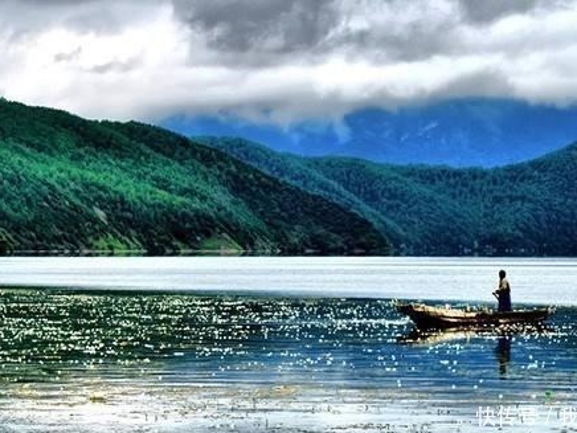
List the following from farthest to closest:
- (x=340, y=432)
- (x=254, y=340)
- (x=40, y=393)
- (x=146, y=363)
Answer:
(x=254, y=340)
(x=146, y=363)
(x=40, y=393)
(x=340, y=432)

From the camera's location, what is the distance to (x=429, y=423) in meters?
43.4

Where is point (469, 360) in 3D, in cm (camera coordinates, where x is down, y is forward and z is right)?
(739, 6618, 925)

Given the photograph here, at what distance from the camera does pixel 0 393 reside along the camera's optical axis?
167 ft

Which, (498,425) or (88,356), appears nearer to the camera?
(498,425)

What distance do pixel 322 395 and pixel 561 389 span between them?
33.5 ft

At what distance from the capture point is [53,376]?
57.4 metres

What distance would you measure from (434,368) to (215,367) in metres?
10.5

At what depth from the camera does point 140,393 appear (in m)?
51.1

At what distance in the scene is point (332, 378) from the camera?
190 feet

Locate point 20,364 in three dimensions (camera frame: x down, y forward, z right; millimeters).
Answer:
(7096, 62366, -12825)

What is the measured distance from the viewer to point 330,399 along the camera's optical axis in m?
49.9

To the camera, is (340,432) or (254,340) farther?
(254,340)

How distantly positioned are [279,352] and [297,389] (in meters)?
17.7

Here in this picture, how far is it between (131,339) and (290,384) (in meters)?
24.9

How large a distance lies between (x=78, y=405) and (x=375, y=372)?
56.6 ft

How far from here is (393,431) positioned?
137 ft

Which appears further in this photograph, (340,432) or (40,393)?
(40,393)

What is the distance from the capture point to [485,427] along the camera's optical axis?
139 feet

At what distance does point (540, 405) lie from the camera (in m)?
47.9

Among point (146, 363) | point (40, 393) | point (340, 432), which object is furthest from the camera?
point (146, 363)

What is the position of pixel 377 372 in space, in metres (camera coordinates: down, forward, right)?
(7.25, 60.14, 4.15)

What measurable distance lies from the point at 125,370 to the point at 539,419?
22.8 metres
